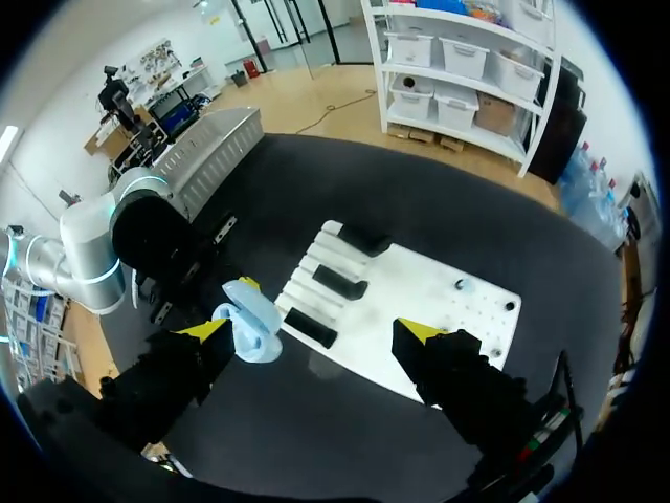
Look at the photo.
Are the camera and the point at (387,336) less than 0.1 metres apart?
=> no
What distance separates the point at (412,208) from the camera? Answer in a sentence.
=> By my estimate, the point at (412,208) is 0.298 metres from the camera.
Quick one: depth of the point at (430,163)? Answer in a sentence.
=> By my estimate, the point at (430,163) is 0.330 metres from the camera.
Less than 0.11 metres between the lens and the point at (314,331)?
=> no
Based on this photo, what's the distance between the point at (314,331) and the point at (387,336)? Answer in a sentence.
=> The real-world distance between the point at (314,331) and the point at (387,336) is approximately 0.081 metres.
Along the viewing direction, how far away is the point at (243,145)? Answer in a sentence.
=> The range from the camera to the point at (243,145) is 0.443 metres.
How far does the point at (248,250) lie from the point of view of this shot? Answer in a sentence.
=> The point at (248,250) sits 0.328 metres from the camera.
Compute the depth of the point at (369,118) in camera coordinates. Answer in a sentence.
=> The distance from the camera to the point at (369,118) is 1.681 metres.
